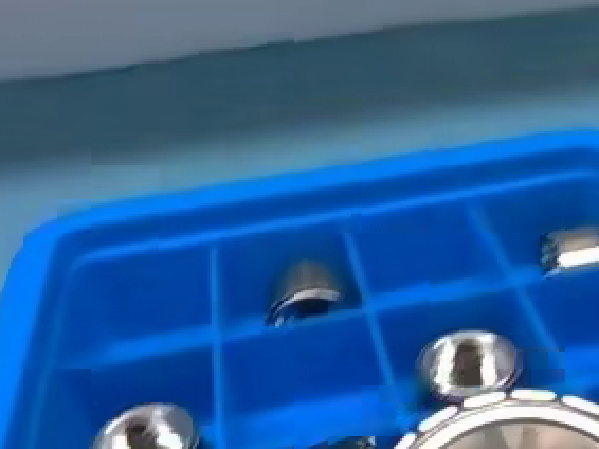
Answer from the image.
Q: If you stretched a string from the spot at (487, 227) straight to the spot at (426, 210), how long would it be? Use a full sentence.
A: The distance separating the spot at (487, 227) and the spot at (426, 210) is roughly 2.4 centimetres.
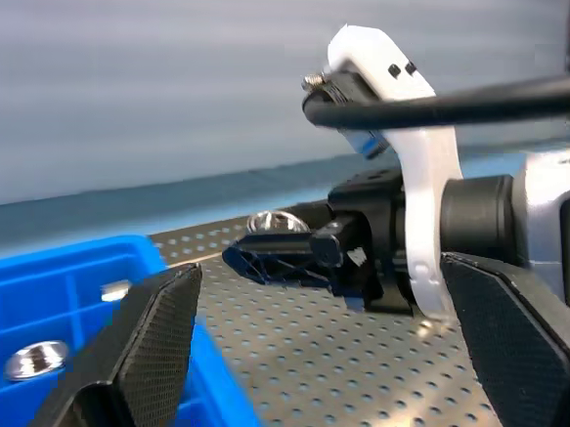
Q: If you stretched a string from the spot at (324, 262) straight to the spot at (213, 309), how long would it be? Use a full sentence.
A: The distance separating the spot at (324, 262) and the spot at (213, 309) is roughly 23.1 centimetres.
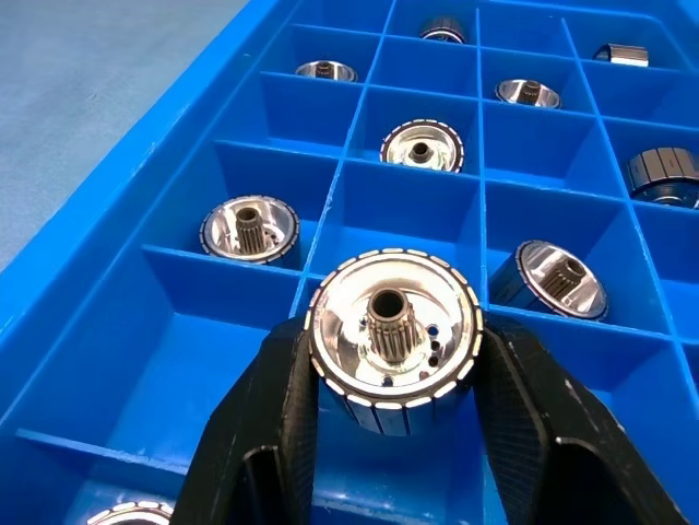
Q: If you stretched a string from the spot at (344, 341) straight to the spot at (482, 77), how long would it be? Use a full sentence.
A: The distance separating the spot at (344, 341) and the spot at (482, 77) is roughly 18.6 centimetres.
